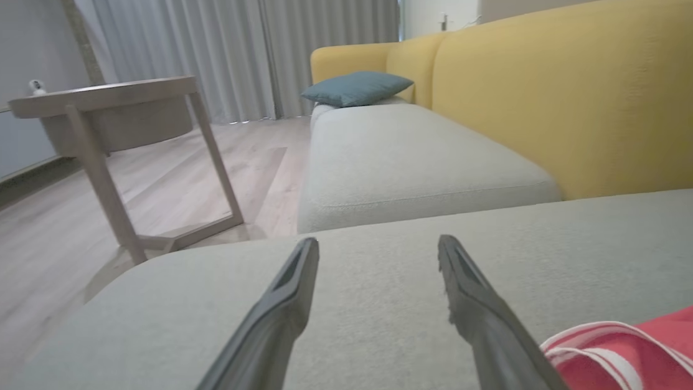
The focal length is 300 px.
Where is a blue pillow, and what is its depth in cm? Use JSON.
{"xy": [354, 88], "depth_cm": 158.3}
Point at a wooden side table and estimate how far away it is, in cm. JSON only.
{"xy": [103, 99], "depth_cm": 68.7}
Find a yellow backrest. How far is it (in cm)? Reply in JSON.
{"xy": [589, 88], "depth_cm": 58.8}
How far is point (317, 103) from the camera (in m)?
1.841
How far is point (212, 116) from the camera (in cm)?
339.6
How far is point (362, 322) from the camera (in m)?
0.261
